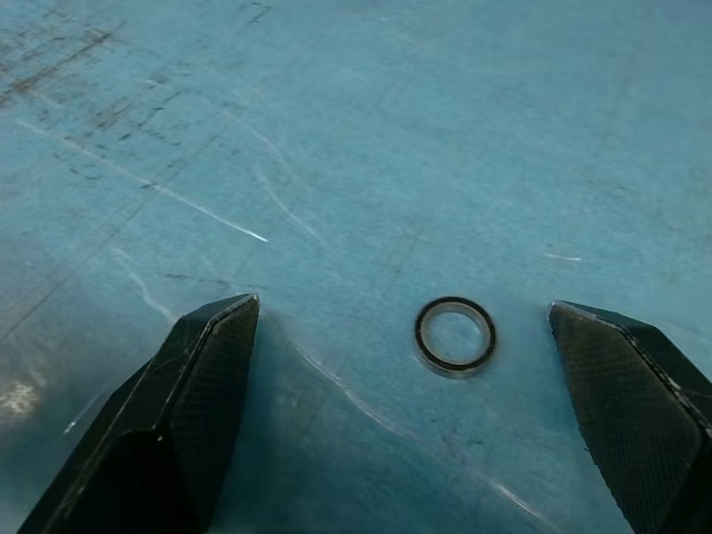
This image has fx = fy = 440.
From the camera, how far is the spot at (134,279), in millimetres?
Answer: 115 millimetres
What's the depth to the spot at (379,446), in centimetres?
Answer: 9.3 centimetres
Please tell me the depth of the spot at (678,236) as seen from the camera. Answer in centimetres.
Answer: 12.8 centimetres
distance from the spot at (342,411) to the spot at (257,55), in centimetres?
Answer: 14.5 centimetres
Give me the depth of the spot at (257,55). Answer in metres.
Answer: 0.175 metres
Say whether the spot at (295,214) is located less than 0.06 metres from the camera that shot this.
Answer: No
